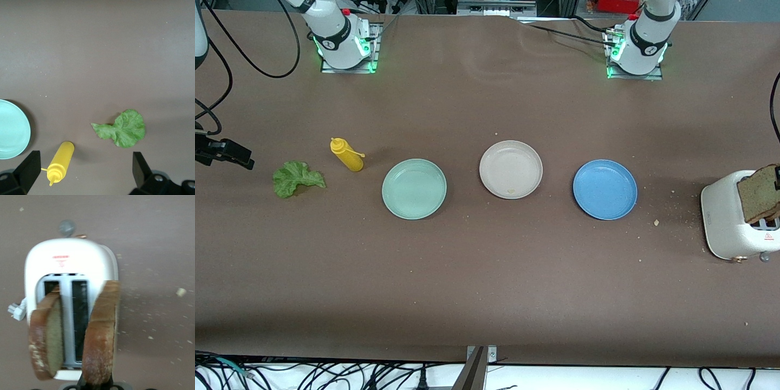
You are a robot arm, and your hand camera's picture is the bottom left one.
Q1. the held slice located at (101, 331), width
A1. 2 centimeters

Q2. How far is the held slice located at (101, 331) from me, looking through this camera?
A2. 14 centimeters

Q3. Estimate the camera's range to the toaster located at (71, 260).
A3. 29 centimeters

Q4. What is the true 3D distance from the held slice located at (101, 331) to the toaster located at (71, 260)?
A4. 18 centimeters

